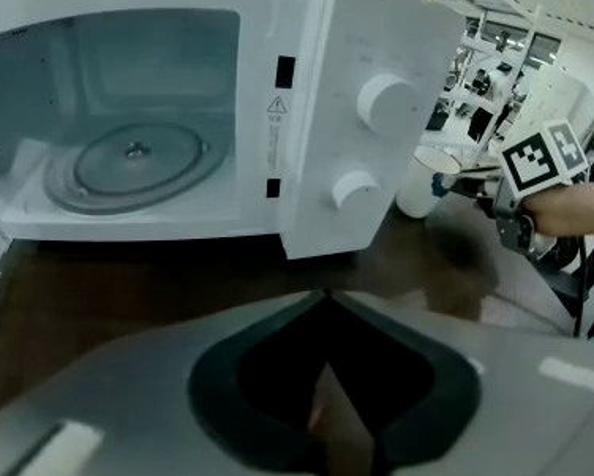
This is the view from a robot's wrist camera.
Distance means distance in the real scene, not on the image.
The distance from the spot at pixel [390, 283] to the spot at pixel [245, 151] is 20.1 cm.
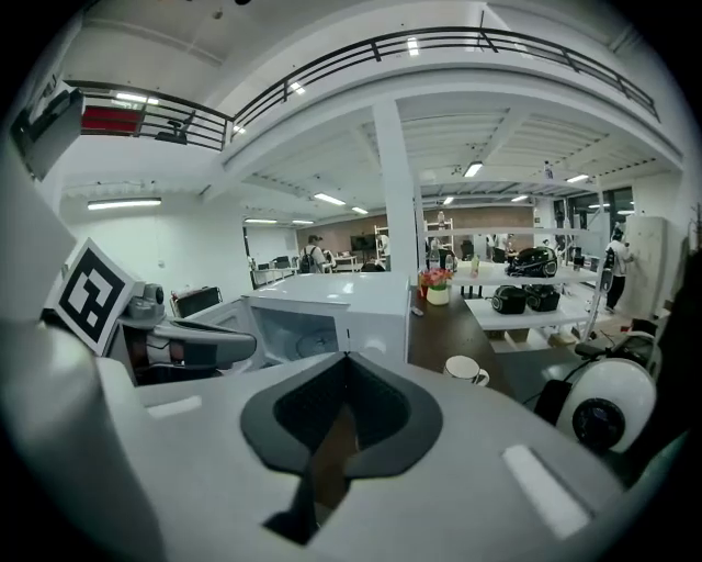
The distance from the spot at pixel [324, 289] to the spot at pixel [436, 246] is 121.5 cm.
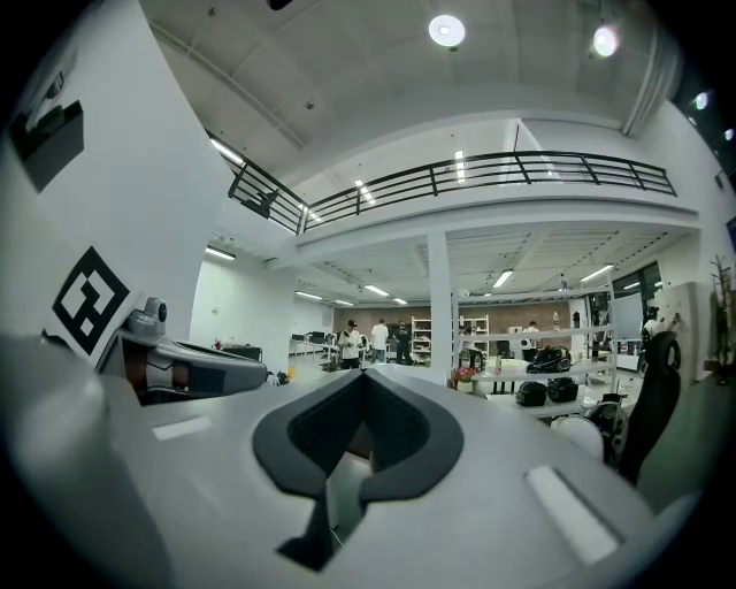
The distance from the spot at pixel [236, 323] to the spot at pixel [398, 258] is 347.3 cm.
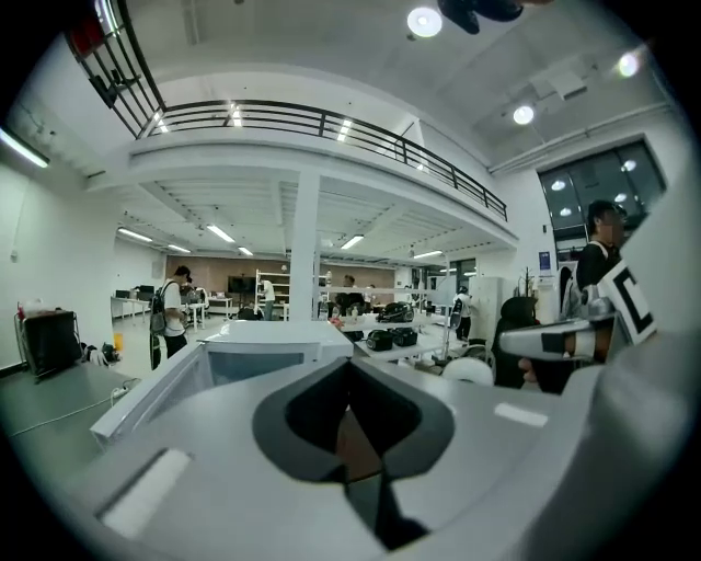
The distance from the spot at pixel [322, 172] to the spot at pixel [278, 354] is 170.8 cm.
